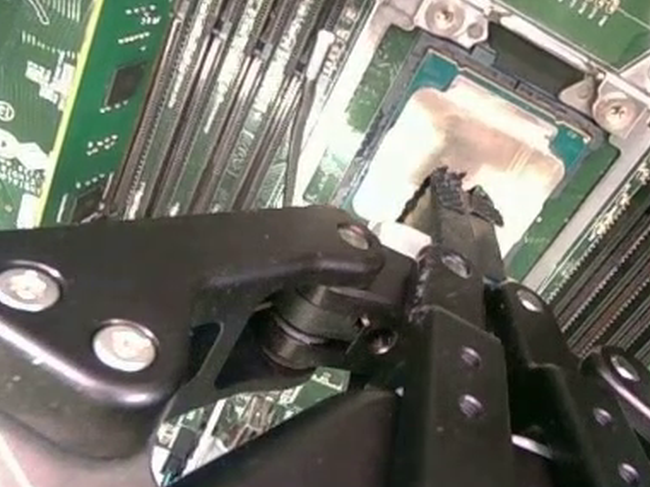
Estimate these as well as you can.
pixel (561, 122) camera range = 16.0 centimetres
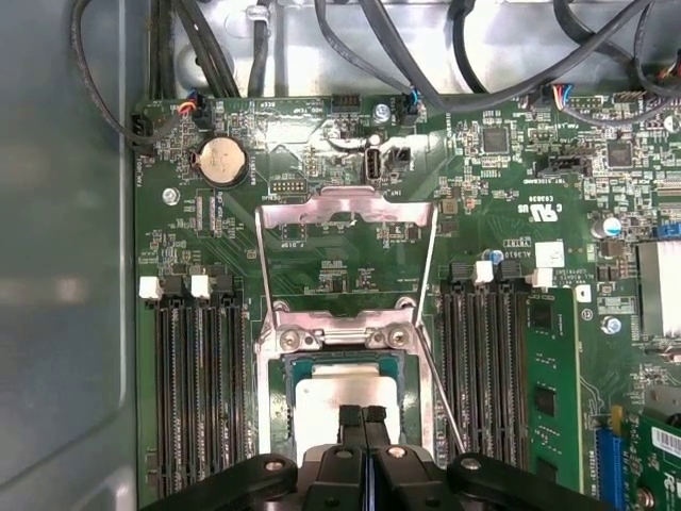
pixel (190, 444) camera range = 18.0 centimetres
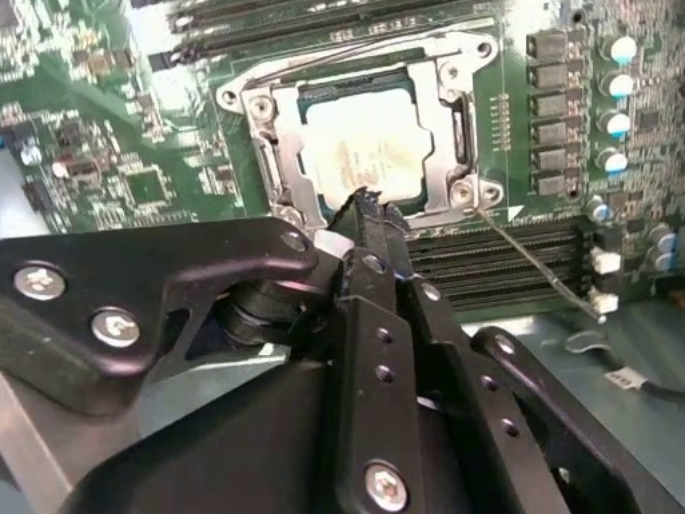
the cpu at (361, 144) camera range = 19.8 centimetres
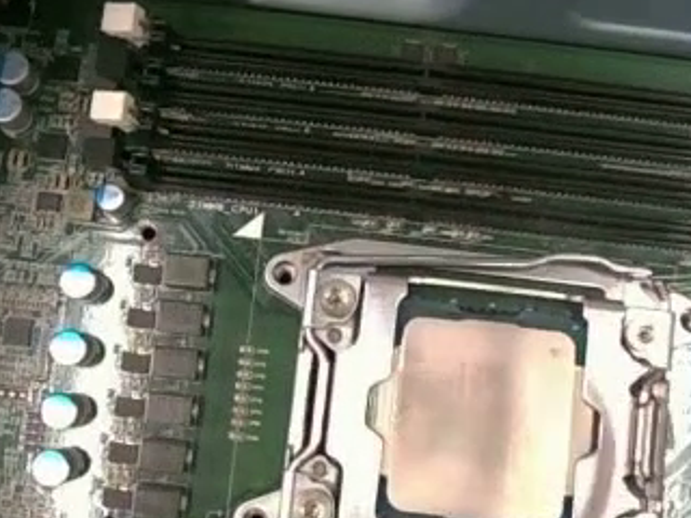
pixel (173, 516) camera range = 18.2 centimetres
